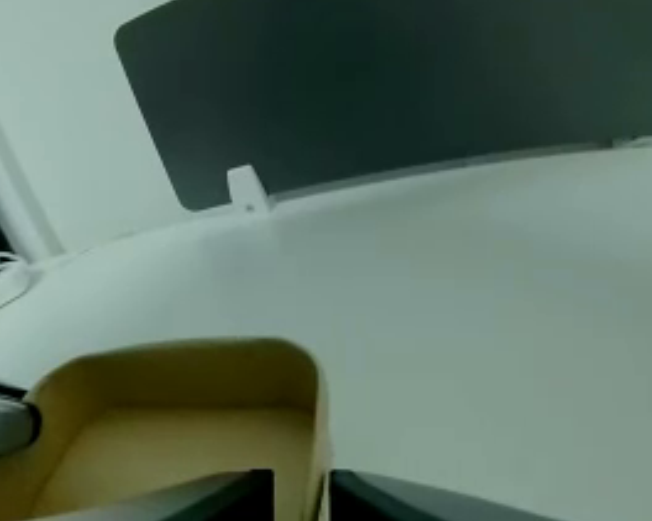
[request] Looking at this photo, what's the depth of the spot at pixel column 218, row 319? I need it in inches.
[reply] 10.4 in.
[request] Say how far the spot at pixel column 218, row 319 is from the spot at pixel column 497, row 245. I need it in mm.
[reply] 211 mm.
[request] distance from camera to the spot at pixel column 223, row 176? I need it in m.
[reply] 0.432 m.
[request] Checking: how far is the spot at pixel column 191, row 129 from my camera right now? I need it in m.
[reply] 0.404 m.
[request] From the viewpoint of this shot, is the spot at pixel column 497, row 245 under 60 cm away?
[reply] Yes.
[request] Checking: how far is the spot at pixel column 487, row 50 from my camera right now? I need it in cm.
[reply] 33.6 cm.
